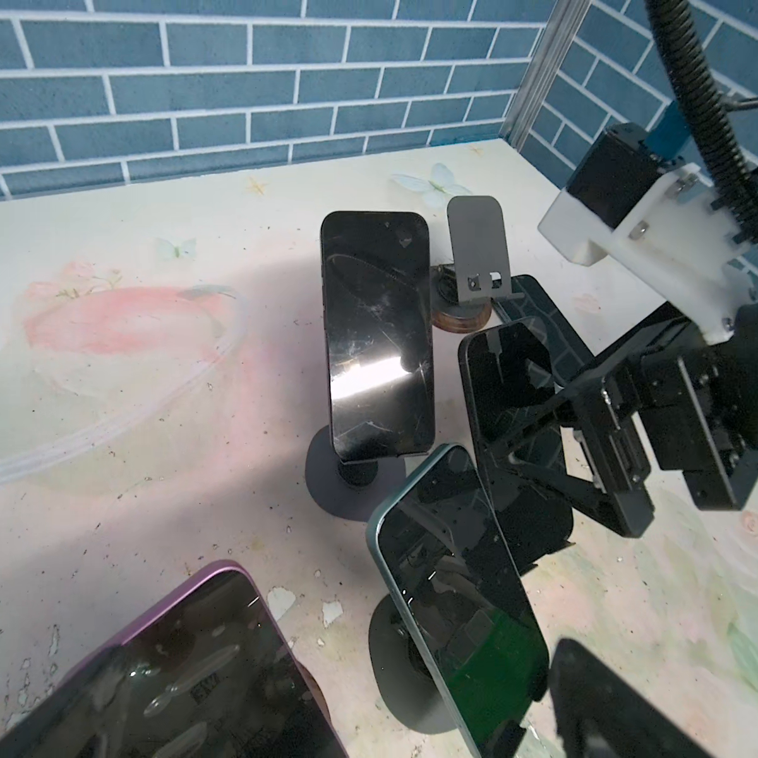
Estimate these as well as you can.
If the purple-edged phone at <195, 685> drifted to the right in the image and the tall glossy black phone at <376, 246> didn't move, would the two get closer horizontally? yes
Printed on a clear overhead transparency and flipped over, which side of the tall glossy black phone at <376, 246> would the purple-edged phone at <195, 685> show up on, right or left? right
If the only one of the tall glossy black phone at <376, 246> and the purple-edged phone at <195, 685> left unmoved is the one nearest the lens, is the tall glossy black phone at <376, 246> left unmoved? no
Treating the image as a 2D array with row 0 at the bottom, is the tall glossy black phone at <376, 246> in a lower-numbered row than the purple-edged phone at <195, 685>? no
If a robot cleared objects in order of distance from the camera, nearest first, would the tall glossy black phone at <376, 246> be cleared before the purple-edged phone at <195, 685>? no
